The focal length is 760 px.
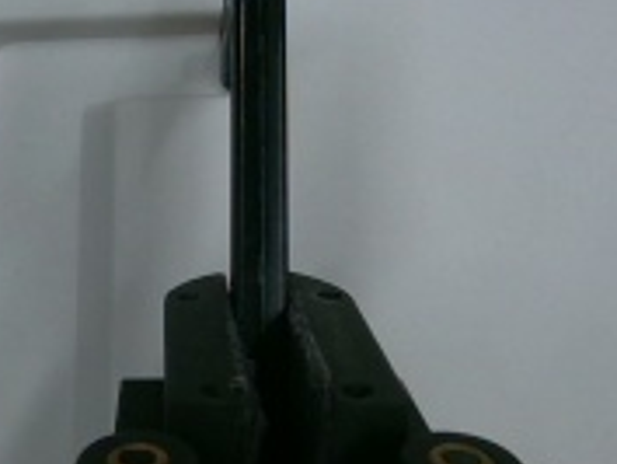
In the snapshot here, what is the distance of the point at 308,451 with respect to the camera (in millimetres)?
83

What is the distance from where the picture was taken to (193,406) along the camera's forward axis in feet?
0.256

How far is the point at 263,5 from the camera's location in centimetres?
11.1

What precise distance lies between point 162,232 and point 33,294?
3.3 cm

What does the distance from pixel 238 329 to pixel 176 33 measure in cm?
9.4

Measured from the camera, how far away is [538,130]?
17.9cm

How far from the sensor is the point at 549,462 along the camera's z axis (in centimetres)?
16.8

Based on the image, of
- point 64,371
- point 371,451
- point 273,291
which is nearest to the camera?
point 371,451

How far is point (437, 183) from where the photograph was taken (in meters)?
0.176

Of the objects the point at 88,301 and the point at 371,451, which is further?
the point at 88,301

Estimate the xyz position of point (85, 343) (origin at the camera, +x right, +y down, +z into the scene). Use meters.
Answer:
(-0.050, 0.025, 0.163)

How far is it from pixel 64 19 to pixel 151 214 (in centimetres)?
5.0

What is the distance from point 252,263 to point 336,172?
7.2 cm

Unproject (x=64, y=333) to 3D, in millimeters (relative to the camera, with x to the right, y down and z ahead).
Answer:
(-55, 23, 163)

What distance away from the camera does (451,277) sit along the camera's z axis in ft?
0.569

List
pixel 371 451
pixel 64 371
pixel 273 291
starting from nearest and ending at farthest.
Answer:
pixel 371 451 < pixel 273 291 < pixel 64 371

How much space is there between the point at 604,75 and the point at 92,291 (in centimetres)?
12.3

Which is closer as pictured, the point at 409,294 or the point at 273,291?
the point at 273,291

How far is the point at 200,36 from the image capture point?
6.90 inches

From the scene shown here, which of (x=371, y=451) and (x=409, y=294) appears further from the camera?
(x=409, y=294)

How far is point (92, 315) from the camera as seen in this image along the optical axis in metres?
0.164

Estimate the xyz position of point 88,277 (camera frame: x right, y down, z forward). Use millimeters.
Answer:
(-50, 10, 166)

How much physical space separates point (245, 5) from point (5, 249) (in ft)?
0.289
